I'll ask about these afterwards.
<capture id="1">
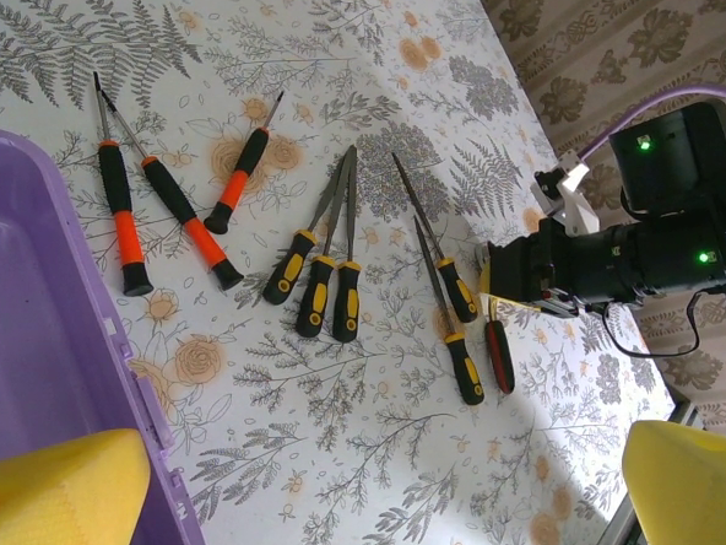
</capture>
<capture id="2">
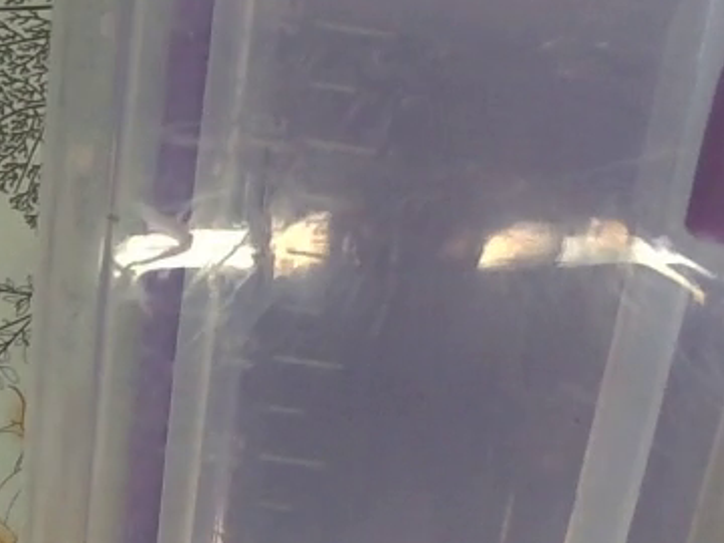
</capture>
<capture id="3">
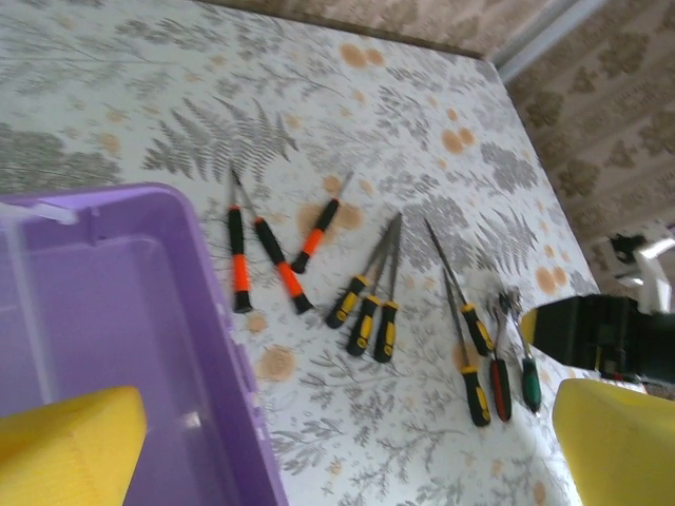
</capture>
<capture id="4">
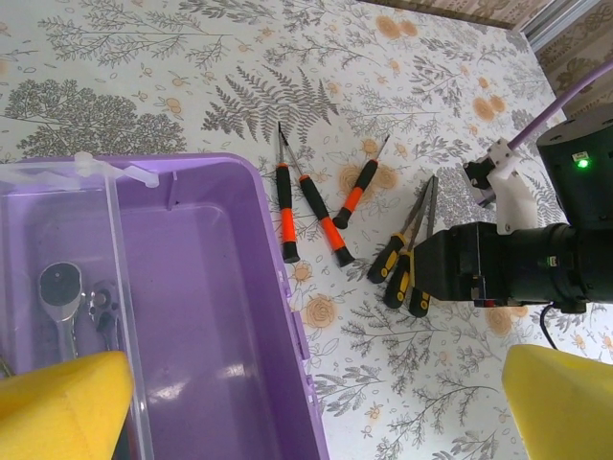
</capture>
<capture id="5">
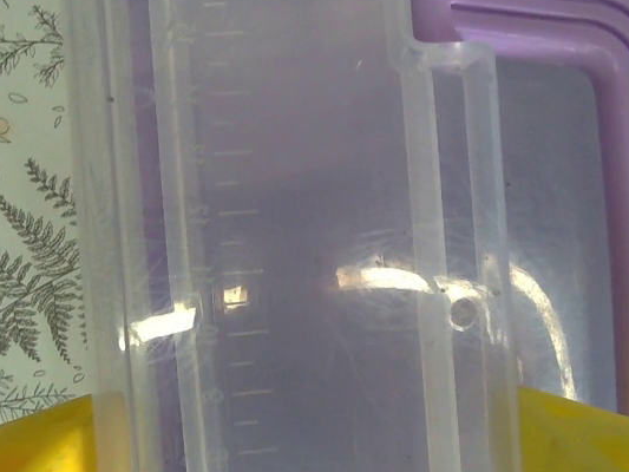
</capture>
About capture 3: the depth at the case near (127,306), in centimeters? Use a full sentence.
The range from the camera to the case near (127,306) is 29.7 centimetres.

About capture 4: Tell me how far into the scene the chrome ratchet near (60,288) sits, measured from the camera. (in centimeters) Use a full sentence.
Looking through the camera, the chrome ratchet near (60,288) is about 24.2 centimetres away.

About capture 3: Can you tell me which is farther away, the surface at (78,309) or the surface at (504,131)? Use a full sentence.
Comparing the surface at (78,309) with the surface at (504,131), the object at greater depth is the surface at (504,131).

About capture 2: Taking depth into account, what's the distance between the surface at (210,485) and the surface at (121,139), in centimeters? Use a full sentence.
The Euclidean distance from the surface at (210,485) to the surface at (121,139) measures 7.3 centimetres.

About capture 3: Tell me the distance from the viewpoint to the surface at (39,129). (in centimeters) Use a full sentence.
In camera coordinates, the surface at (39,129) has a depth of 31.2 centimetres.

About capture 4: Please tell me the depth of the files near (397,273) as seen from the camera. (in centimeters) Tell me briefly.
The scene depth at the files near (397,273) is 36.7 centimetres.

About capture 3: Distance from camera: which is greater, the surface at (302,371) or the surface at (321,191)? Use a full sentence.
Measured from the camera, the farther of the surface at (302,371) and the surface at (321,191) is the surface at (321,191).

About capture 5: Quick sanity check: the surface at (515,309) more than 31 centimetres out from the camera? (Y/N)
N

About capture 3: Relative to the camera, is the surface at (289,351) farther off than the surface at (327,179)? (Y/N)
N

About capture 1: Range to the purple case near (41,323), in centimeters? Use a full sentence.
The purple case near (41,323) lies at roughly 24.4 centimetres from the camera.

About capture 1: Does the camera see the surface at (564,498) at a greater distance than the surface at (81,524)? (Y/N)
Y

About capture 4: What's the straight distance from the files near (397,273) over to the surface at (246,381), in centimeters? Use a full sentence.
A straight line from the files near (397,273) to the surface at (246,381) would be 17.5 centimetres long.

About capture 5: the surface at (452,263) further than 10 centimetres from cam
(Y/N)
Y

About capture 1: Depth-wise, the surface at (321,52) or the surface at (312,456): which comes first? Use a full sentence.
The nearer to the camera, of the surface at (321,52) and the surface at (312,456), is the surface at (312,456).

